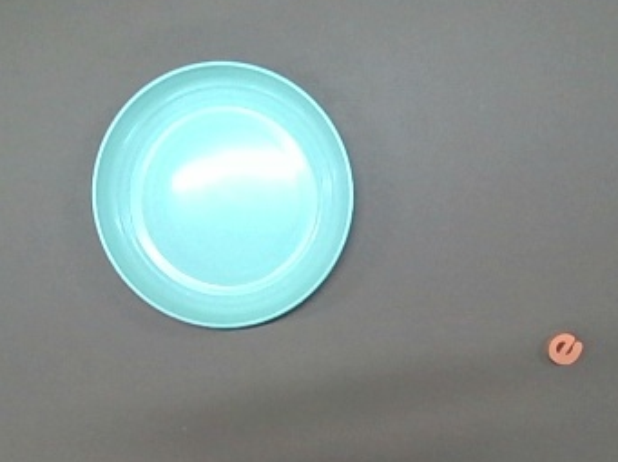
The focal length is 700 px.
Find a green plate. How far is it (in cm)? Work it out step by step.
Location: (225, 194)
Opposite edges: (222, 62), (222, 328)
Span in pixels = 328 - 62 = 266 px
Real span: about 19.8 cm
Depth = focal length * real span / span in pixels = 700 * 19.8 / 266 = 52.1 cm
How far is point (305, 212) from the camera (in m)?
0.542
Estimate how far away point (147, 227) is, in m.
0.545
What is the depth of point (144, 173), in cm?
54.0
